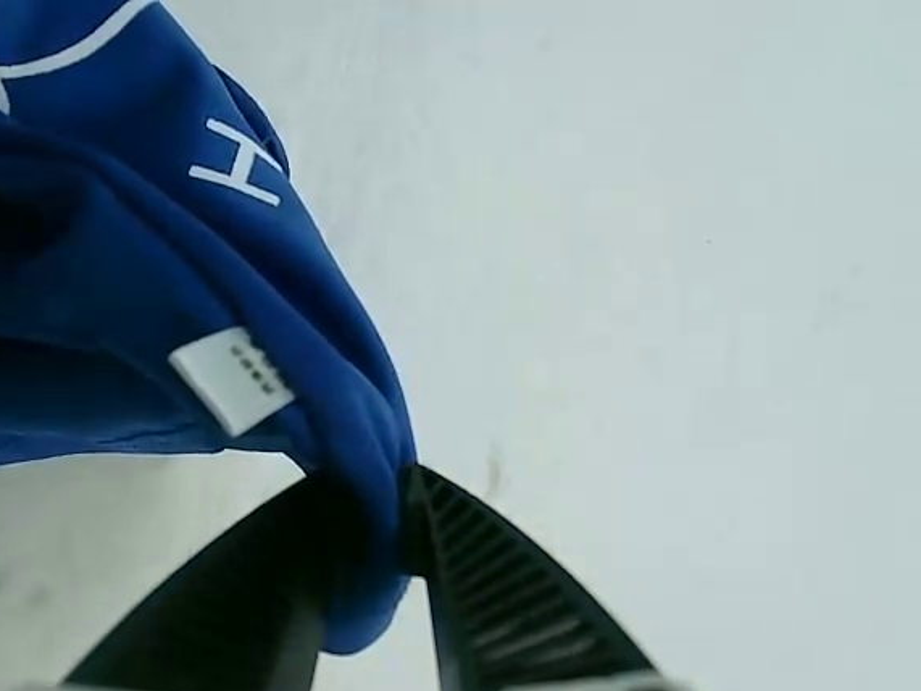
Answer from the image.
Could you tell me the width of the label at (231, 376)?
17 mm

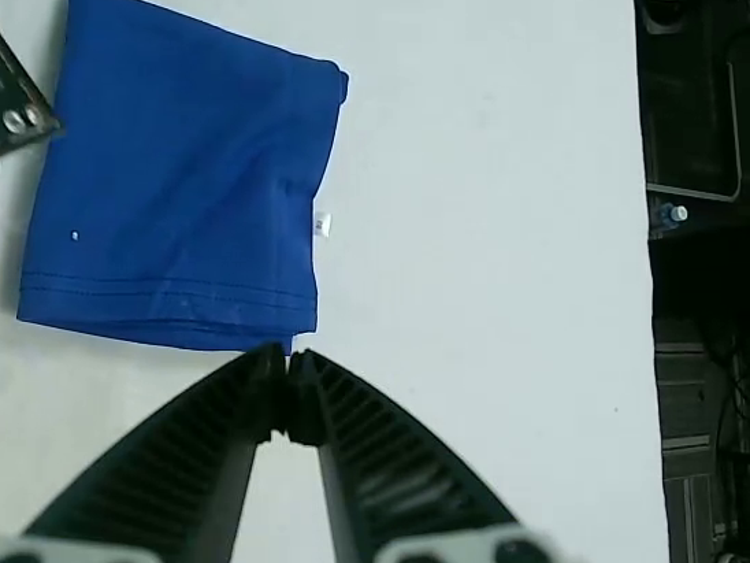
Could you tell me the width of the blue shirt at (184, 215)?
131 mm

